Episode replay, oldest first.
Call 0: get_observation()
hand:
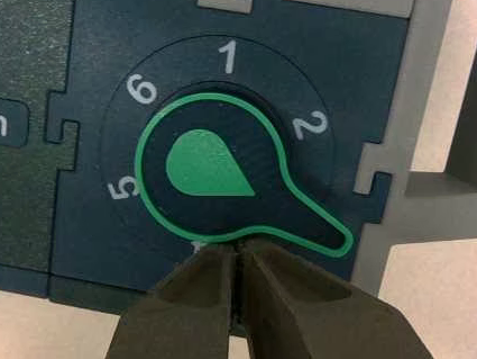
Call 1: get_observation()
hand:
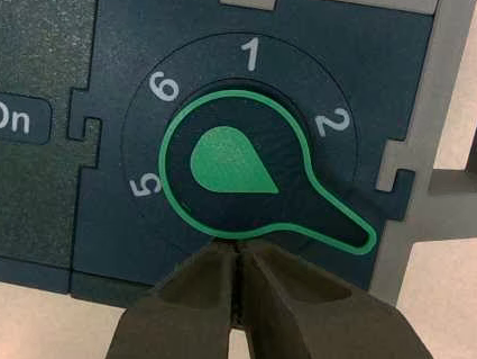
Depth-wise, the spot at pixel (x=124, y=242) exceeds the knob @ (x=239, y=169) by 2.9 cm.
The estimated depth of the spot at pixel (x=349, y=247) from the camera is 14.9 cm.
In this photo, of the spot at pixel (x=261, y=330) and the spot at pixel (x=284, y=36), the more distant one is the spot at pixel (x=284, y=36).
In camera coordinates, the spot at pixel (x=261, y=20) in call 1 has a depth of 14.2 cm.
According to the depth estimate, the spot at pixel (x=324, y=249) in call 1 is 15.8 cm from the camera.
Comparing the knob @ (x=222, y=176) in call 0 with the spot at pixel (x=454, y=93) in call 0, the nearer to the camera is the knob @ (x=222, y=176) in call 0.
